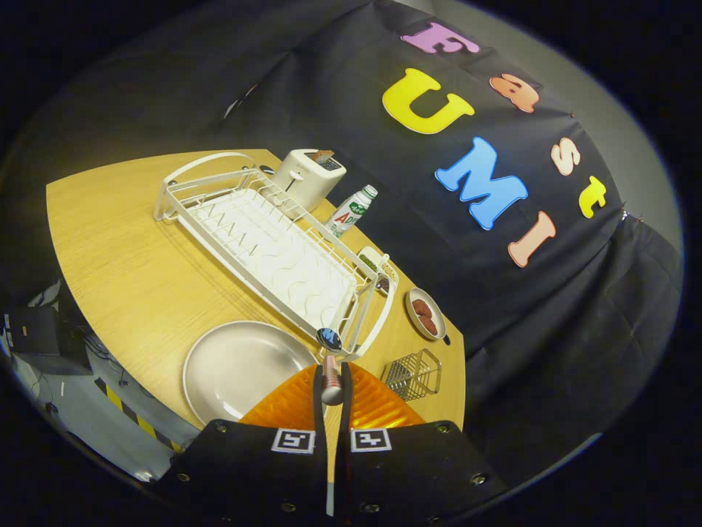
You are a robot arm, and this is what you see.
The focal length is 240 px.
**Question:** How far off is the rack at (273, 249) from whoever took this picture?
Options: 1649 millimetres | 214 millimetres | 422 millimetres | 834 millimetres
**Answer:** 422 millimetres

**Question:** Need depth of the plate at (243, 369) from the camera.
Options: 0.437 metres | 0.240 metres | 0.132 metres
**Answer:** 0.240 metres

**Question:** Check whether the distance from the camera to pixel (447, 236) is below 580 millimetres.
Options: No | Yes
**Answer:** No

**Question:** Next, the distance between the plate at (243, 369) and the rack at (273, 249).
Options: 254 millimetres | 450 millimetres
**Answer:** 254 millimetres

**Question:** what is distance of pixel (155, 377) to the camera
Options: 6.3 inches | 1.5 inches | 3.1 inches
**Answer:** 6.3 inches

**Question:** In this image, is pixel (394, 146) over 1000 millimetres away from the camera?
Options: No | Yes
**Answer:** No

